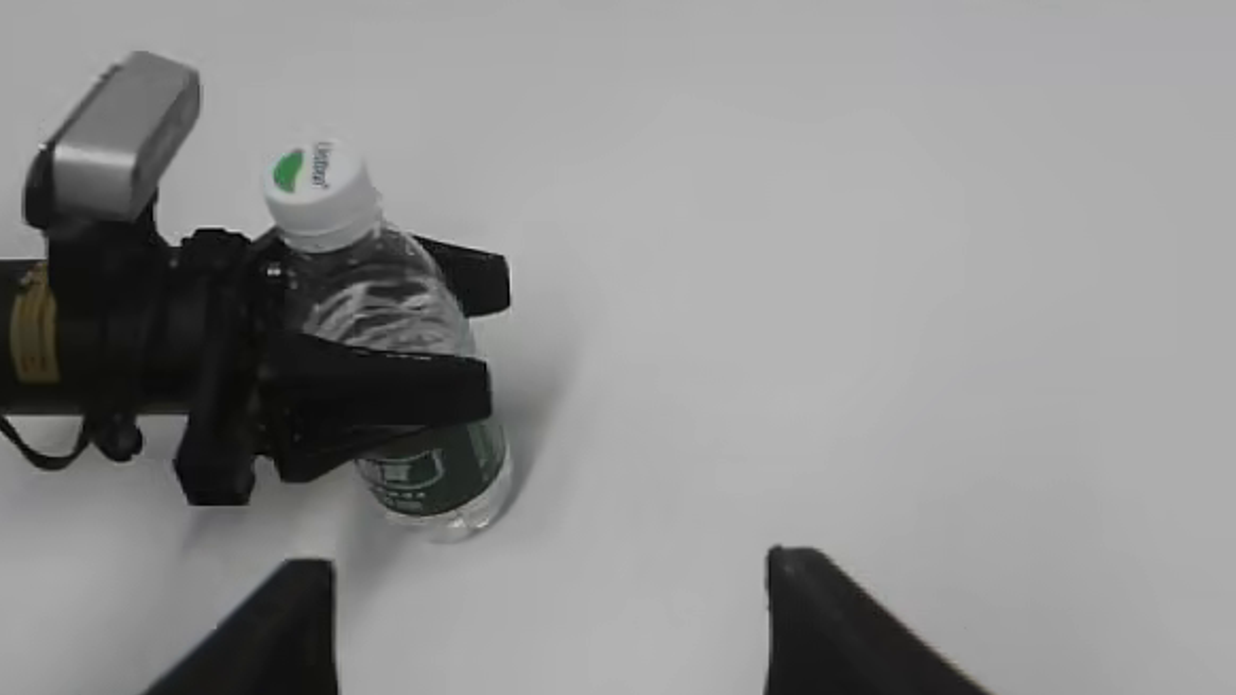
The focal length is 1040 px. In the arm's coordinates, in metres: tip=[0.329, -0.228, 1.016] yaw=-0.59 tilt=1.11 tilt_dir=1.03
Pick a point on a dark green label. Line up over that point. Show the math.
Dark green label: pixel (432, 468)
Going straight down, the gripper lands: below the image
Offset right in the image ~ -0.056 m
Offset up in the image ~ 0.167 m
Image right, in the arm's axes = (cos(yaw), sin(yaw)) = (cos(-0.59), sin(-0.59)) = (0.831, -0.556)
Image up, in the arm's axes = (-sin(yaw), cos(yaw)) = (0.556, 0.831)
Move = offset right * image right + offset up * image up = -0.056 * (0.831, -0.556) + 0.167 * (0.556, 0.831) = (0.046, 0.170) m
Goal = tip + move = (0.329, -0.228) + (0.046, 0.170) = (0.375, -0.058) m
Length of the move = sqrt(0.046**2 + 0.170**2) = 0.176 m
Already lined up (within 0.02 m)? 0.176 >= 0.02, so no
